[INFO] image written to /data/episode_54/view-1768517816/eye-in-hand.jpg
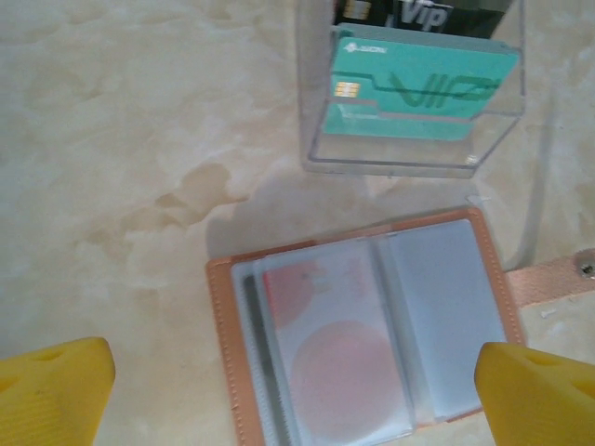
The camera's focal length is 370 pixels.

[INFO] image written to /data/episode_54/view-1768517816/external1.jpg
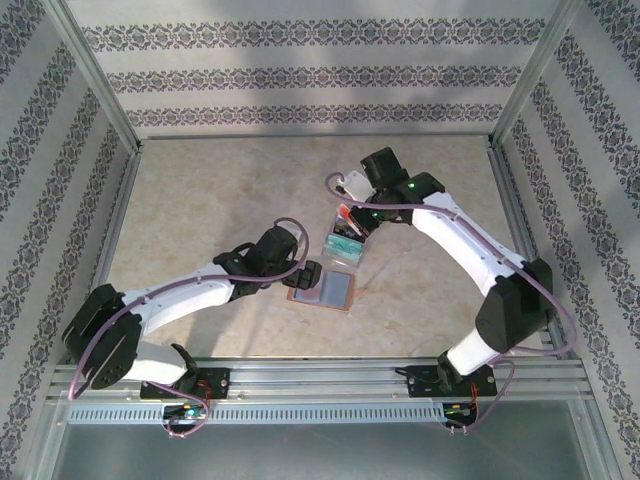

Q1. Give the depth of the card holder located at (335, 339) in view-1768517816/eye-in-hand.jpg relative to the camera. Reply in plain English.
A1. The camera is separated from the card holder located at (335, 339) in view-1768517816/eye-in-hand.jpg by 17.4 cm.

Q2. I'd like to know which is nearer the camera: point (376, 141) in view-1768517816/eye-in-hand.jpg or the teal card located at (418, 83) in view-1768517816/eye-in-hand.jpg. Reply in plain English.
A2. Comparing point (376, 141) in view-1768517816/eye-in-hand.jpg with the teal card located at (418, 83) in view-1768517816/eye-in-hand.jpg, the nearer to the camera is the teal card located at (418, 83) in view-1768517816/eye-in-hand.jpg.

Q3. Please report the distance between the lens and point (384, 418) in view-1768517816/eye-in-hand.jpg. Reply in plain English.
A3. The z-distance from the camera to point (384, 418) in view-1768517816/eye-in-hand.jpg is 17.0 cm.

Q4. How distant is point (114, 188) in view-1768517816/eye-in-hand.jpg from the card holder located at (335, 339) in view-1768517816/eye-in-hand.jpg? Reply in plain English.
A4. The Euclidean distance from the card holder located at (335, 339) in view-1768517816/eye-in-hand.jpg to point (114, 188) in view-1768517816/eye-in-hand.jpg measures 13.2 cm.

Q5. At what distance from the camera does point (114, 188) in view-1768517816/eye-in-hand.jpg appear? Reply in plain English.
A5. Looking through the camera, point (114, 188) in view-1768517816/eye-in-hand.jpg is about 18.2 cm away.

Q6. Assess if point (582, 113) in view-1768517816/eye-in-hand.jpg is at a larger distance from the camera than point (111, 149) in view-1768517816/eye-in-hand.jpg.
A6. Yes.

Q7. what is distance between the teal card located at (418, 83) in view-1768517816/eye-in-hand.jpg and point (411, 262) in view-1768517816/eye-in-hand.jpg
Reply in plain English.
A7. The teal card located at (418, 83) in view-1768517816/eye-in-hand.jpg and point (411, 262) in view-1768517816/eye-in-hand.jpg sit about 9.1 cm from each other.

